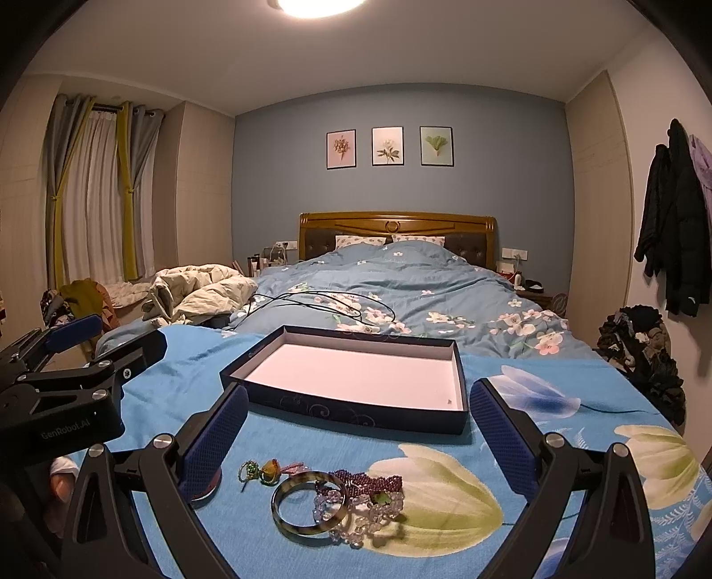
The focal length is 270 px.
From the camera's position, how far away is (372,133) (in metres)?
2.205

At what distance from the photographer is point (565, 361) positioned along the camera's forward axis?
1.238ft

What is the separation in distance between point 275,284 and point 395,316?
715 millimetres

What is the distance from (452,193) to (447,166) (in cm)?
26.5

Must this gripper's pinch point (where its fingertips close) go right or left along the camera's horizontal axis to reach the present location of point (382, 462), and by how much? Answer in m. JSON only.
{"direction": "right", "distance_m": 0.022}

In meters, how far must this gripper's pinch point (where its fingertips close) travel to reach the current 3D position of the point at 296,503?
0.139

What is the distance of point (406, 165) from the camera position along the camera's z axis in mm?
2220

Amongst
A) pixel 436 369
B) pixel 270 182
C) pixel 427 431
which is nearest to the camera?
pixel 427 431

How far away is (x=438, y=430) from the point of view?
10.15 inches

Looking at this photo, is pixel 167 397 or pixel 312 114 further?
pixel 312 114

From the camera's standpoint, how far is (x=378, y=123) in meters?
2.158

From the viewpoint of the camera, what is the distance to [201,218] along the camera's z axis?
238.8 centimetres

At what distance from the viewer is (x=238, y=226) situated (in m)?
2.855

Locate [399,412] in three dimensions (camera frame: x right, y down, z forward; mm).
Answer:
(43, 105, 261)

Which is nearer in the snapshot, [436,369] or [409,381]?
[409,381]

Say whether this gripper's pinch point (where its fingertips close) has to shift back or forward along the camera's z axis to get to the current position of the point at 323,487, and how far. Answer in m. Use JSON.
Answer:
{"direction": "forward", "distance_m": 0.065}

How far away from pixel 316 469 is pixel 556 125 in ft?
10.128

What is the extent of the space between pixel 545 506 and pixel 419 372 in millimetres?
354

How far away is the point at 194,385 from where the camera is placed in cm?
32.8

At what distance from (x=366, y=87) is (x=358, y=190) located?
3.725 feet

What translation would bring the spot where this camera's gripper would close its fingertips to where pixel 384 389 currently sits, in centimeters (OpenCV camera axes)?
(3.5, 6.9, 21.7)

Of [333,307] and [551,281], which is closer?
[333,307]

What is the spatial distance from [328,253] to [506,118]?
2.141m

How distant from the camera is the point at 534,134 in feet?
5.799

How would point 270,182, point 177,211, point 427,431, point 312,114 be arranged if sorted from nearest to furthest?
point 427,431 < point 177,211 < point 312,114 < point 270,182

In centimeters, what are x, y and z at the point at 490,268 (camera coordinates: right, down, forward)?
(115.3, -35.0, 216.5)

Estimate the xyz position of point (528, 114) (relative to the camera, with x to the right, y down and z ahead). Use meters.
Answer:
(1.627, -1.839, 1.713)
